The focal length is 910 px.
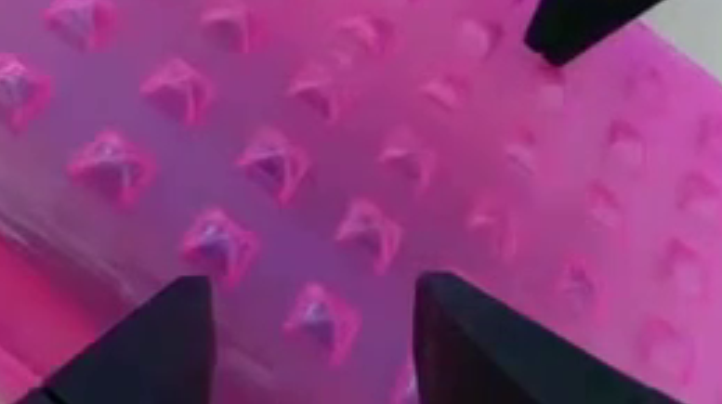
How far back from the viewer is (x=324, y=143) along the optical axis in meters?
0.15

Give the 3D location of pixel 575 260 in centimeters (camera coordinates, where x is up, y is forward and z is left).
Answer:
(-1.0, 16.3, -3.6)

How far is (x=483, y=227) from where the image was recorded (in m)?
0.16

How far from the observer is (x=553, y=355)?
0.280ft

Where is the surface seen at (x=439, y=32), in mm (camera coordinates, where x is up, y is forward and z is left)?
(32, 169, -14)

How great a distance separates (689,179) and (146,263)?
11.2cm

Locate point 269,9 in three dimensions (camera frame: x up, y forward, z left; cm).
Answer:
(3.3, 15.2, 1.6)

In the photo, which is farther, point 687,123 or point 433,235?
point 687,123

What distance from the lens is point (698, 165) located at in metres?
0.19

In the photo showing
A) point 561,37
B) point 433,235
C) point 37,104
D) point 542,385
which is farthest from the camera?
point 561,37

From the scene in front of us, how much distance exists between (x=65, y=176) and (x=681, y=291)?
0.11 m

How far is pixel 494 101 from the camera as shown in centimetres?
16.9

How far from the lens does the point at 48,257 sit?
0.12 metres

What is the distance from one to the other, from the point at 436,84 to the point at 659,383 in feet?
0.20

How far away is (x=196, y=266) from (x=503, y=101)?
0.232 ft

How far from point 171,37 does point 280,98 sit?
2.0cm

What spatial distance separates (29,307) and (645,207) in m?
0.11

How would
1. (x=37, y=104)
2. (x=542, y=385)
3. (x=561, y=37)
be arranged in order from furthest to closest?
(x=561, y=37) > (x=37, y=104) > (x=542, y=385)

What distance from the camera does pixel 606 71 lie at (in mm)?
187

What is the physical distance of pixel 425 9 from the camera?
0.558ft

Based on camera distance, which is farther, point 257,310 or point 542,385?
point 257,310

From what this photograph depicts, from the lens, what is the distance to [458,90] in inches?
6.52
